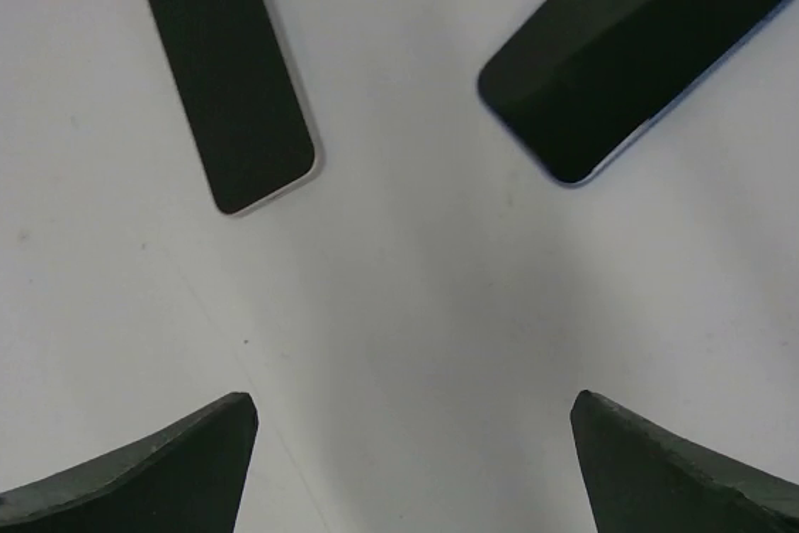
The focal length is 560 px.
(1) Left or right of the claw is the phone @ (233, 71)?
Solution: Easy: left.
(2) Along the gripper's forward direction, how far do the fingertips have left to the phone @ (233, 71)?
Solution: Approx. 226 mm.
